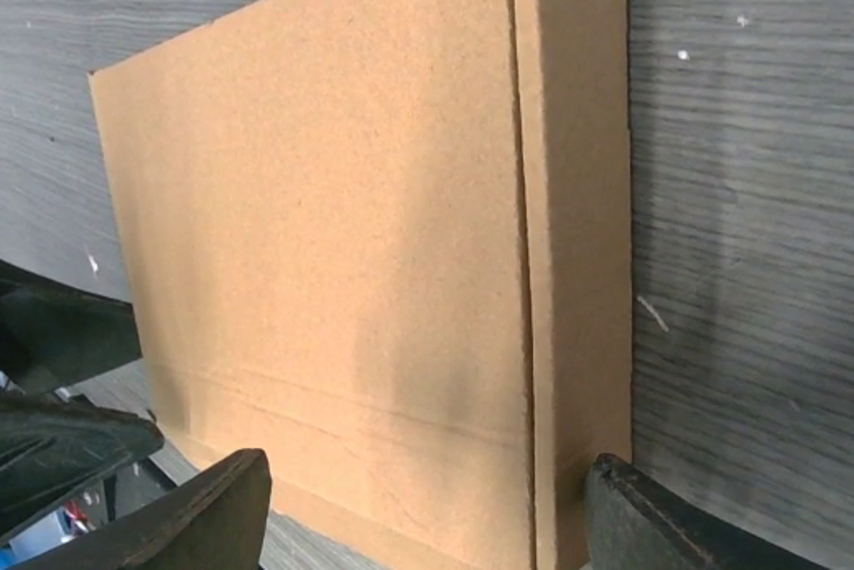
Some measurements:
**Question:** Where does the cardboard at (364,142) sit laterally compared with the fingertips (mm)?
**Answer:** Left: 13 mm

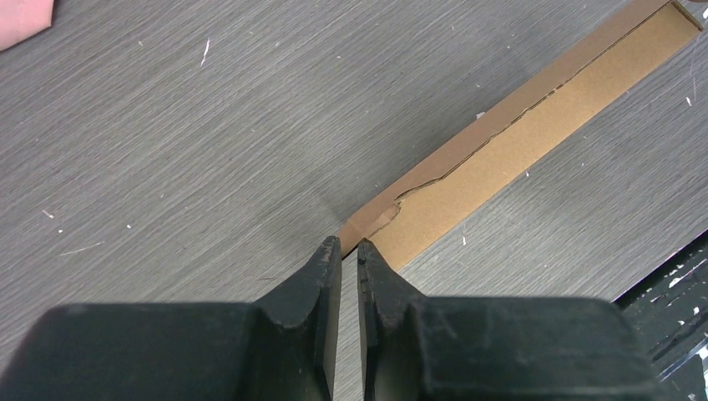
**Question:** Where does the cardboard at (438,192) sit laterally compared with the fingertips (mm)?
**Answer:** Right: 41 mm

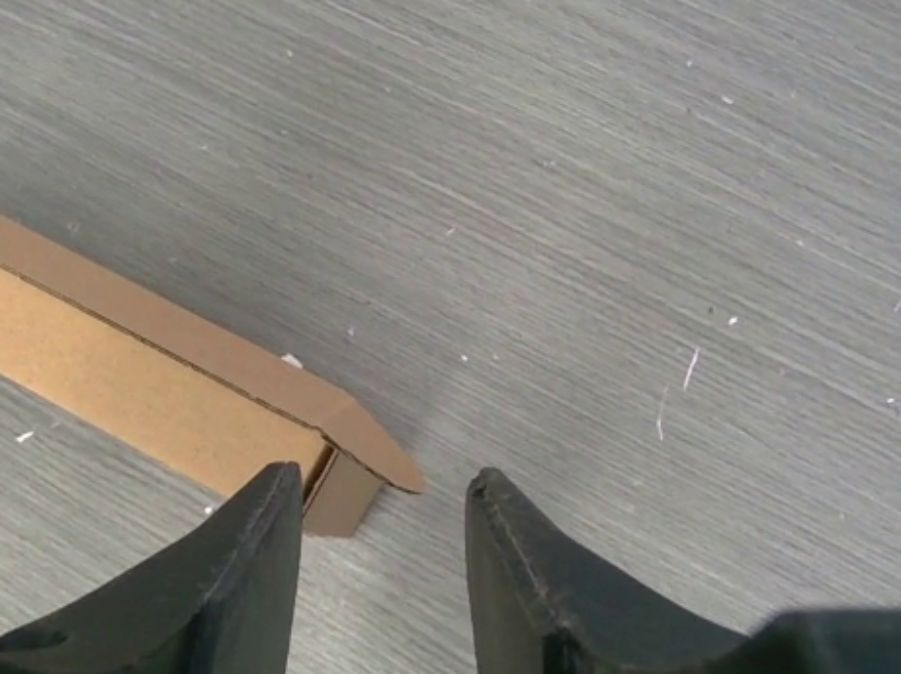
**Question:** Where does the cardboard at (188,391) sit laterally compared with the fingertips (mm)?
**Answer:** Left: 42 mm

